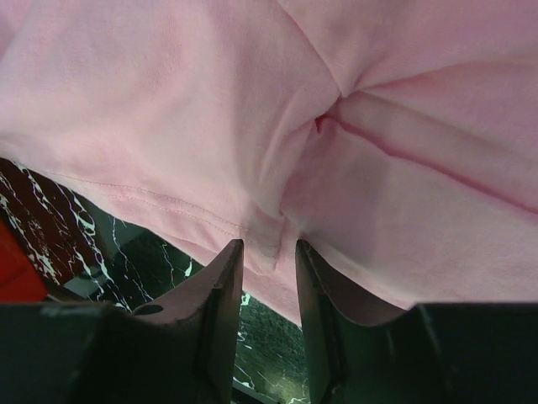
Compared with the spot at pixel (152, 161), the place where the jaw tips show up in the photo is lower.
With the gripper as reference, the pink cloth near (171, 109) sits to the left.
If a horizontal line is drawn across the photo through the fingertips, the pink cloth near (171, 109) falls above it.
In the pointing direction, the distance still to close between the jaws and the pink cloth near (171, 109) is 3.2 centimetres.
